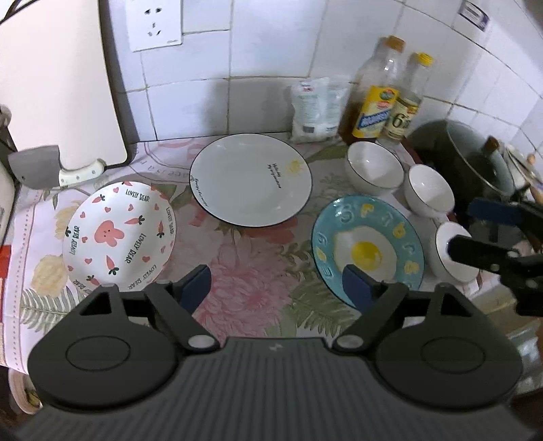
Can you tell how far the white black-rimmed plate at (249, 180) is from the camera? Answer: 42.0 cm
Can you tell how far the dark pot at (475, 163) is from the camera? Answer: 43.4 cm
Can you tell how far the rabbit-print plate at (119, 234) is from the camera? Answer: 35.5 cm
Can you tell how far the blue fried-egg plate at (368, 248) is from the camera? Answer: 38.9 cm
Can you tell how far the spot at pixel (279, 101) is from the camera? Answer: 46.3 cm
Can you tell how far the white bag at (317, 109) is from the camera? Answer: 44.5 cm
